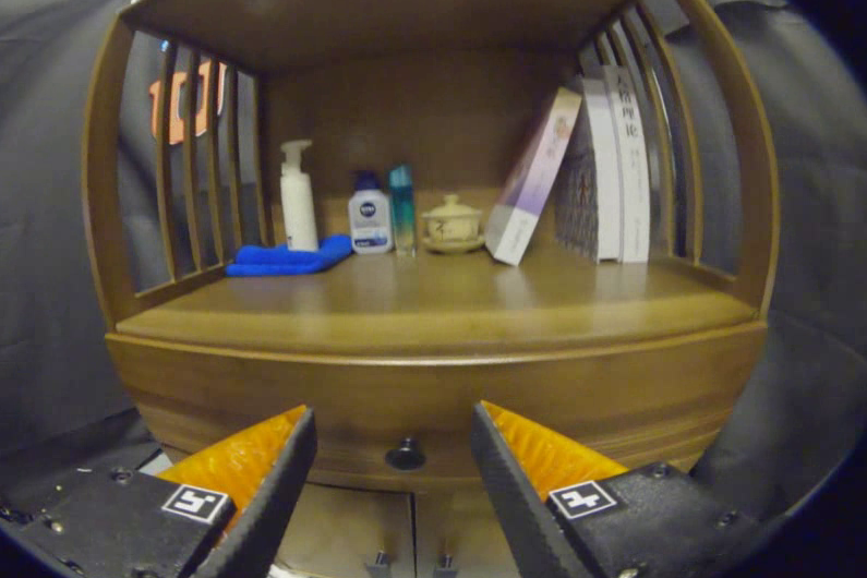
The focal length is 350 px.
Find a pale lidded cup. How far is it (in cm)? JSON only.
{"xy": [453, 224], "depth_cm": 45.0}
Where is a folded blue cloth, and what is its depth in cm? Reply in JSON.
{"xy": [289, 257], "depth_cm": 42.4}
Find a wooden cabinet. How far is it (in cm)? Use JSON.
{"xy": [438, 386], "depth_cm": 18.9}
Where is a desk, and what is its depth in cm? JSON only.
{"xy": [438, 304], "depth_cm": 27.0}
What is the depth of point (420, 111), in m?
0.49
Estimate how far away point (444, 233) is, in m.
0.46
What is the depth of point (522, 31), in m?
0.36
